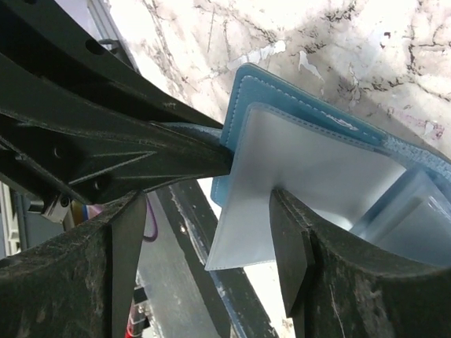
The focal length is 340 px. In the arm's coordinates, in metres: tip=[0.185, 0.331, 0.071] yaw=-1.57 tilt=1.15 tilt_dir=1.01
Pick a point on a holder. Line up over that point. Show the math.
Holder: pixel (360, 131)
Going straight down, the gripper lands at: (311, 169)
Error right in the image ≈ 0.039 m
Error up in the image ≈ 0.033 m
Image right, in the arm's axes = (cos(yaw), sin(yaw)) = (cos(-1.57), sin(-1.57)) = (0.001, -1.000)
Image up, in the arm's axes = (-sin(yaw), cos(yaw)) = (1.000, 0.001)
Move = error right · image right + error up · image up = 0.039 · (0.001, -1.000) + 0.033 · (1.000, 0.001) = (0.033, -0.039) m
Target = tip + move = (0.185, 0.331) + (0.033, -0.039) = (0.218, 0.292) m
Distance to move = √(0.033² + (-0.039)²) = 0.051 m
Lined up before the move (within 0.02 m)? 0.051 ≥ 0.02, so no
